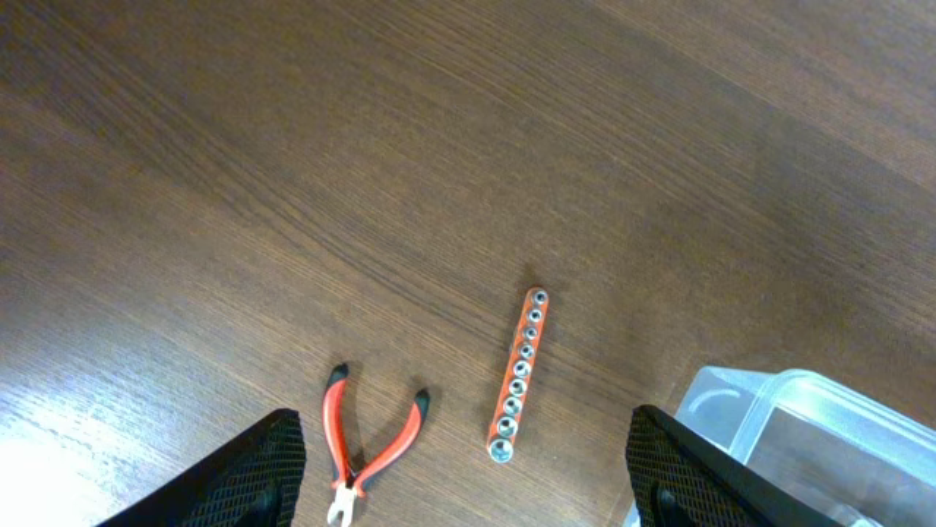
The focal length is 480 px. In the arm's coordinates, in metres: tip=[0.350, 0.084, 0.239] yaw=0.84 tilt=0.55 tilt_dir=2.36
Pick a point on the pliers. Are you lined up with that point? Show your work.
Pliers: at (353, 482)
Going straight down, the gripper lands at: (456, 343)
Error right in the picture ~ -0.071 m
Error up in the picture ~ -0.095 m
Picture right, in the arm's axes = (cos(yaw), sin(yaw)) = (cos(0.84), sin(0.84)) = (0.667, 0.745)
Picture up, in the arm's axes = (-sin(yaw), cos(yaw)) = (-0.745, 0.667)
Move = error right * picture right + error up * picture up = -0.071 * (0.667, 0.745) + (-0.095) * (-0.745, 0.667) = (0.023, -0.116) m
Target = tip + move = (0.350, 0.084) + (0.023, -0.116) = (0.373, -0.032) m
Distance to move = sqrt(0.023**2 + (-0.116)**2) = 0.118 m
Lined up (within 0.02 m)? 0.118 >= 0.02, so no
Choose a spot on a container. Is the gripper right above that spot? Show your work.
Container: at (827, 444)
Going straight down, the gripper lands at: (456, 343)
Error right in the picture ~ 0.275 m
Error up in the picture ~ -0.073 m
Picture right, in the arm's axes = (cos(yaw), sin(yaw)) = (cos(0.84), sin(0.84)) = (0.667, 0.745)
Picture up, in the arm's axes = (-sin(yaw), cos(yaw)) = (-0.745, 0.667)
Move = error right * picture right + error up * picture up = 0.275 * (0.667, 0.745) + (-0.073) * (-0.745, 0.667) = (0.238, 0.156) m
Target = tip + move = (0.350, 0.084) + (0.238, 0.156) = (0.588, 0.240) m
Distance to move = sqrt(0.238**2 + 0.156**2) = 0.285 m
Lined up (within 0.02 m)? 0.285 >= 0.02, so no
